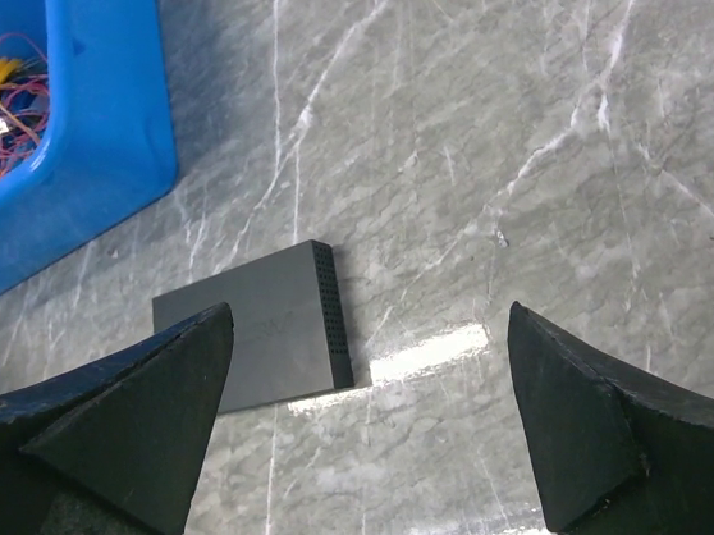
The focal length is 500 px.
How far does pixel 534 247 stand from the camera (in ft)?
0.95

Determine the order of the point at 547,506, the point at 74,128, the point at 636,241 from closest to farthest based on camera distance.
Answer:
the point at 547,506 → the point at 636,241 → the point at 74,128

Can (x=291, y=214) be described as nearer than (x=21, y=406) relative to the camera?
No

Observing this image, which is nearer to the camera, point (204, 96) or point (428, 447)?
point (428, 447)

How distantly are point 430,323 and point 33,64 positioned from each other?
54.4 centimetres

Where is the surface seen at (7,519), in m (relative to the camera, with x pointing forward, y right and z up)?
(0.068, -0.046, -0.033)

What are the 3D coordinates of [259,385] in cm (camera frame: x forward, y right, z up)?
(34.4, -6.6, -8.0)

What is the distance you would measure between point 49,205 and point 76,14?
0.477ft

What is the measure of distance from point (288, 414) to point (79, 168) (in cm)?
23.1

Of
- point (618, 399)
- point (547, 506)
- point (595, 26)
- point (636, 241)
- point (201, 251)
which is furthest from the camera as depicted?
point (201, 251)

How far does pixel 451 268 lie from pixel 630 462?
24.5 centimetres

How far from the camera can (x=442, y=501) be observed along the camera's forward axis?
29.4 centimetres

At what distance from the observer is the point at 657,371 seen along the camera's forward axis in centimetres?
24.8

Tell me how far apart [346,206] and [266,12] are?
208 mm

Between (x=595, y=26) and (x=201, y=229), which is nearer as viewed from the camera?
(x=595, y=26)

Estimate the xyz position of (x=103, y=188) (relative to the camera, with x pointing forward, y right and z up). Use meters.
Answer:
(0.408, -0.202, 0.063)

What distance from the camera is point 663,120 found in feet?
0.87

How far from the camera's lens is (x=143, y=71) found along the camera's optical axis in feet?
1.48

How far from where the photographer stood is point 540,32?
308 mm

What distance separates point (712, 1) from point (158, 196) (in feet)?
1.41

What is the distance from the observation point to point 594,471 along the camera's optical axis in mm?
84

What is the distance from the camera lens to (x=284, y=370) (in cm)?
33.6

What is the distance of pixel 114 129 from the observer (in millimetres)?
387
